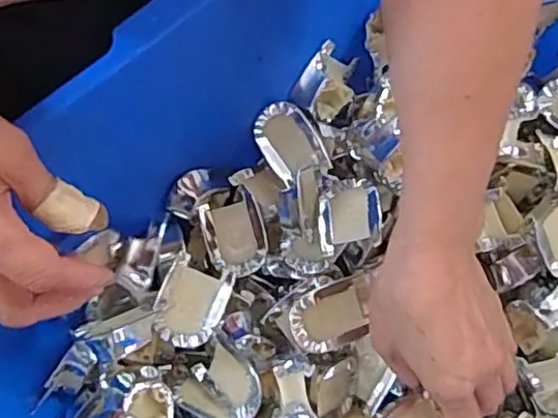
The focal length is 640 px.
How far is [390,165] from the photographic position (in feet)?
1.319

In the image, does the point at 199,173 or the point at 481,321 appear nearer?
the point at 481,321

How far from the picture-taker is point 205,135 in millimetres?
415

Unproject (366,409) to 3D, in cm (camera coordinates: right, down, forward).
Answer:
(5.9, 13.3, 42.2)

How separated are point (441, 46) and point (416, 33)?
1.5 centimetres

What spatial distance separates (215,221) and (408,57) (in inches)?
6.91

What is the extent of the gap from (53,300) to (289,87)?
8.13 inches

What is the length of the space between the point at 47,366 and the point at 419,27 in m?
0.294

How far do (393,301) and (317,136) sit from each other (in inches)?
5.26

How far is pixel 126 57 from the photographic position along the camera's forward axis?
0.344m

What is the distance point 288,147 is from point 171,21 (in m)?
0.119

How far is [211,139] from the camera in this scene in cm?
42.0

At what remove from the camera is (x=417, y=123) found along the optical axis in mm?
306

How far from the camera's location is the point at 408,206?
31.6cm

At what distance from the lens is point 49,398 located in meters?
0.388

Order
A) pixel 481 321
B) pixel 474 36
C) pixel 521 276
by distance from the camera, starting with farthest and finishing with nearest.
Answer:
pixel 521 276 → pixel 481 321 → pixel 474 36

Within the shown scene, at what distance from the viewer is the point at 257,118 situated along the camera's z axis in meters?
0.427

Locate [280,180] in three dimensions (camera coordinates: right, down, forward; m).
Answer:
(0.001, -0.020, 0.437)

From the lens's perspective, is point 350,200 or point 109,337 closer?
point 109,337

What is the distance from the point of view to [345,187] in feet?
1.355

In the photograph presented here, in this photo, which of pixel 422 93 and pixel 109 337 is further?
pixel 109 337

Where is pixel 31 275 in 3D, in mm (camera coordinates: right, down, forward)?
(-106, 29, 276)

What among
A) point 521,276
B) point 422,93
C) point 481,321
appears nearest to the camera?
point 422,93
